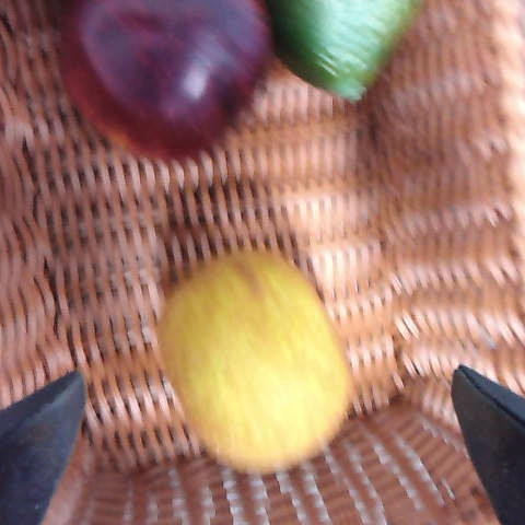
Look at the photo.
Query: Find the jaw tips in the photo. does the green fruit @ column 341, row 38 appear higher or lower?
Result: higher
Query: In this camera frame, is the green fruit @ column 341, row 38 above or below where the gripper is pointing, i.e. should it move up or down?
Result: up
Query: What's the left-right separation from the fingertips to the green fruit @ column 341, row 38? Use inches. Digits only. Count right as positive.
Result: 0.8
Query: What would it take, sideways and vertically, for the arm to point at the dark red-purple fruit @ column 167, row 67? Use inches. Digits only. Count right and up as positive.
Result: -1.1, 2.9
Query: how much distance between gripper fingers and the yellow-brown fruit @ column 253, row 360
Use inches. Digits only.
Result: 1.0
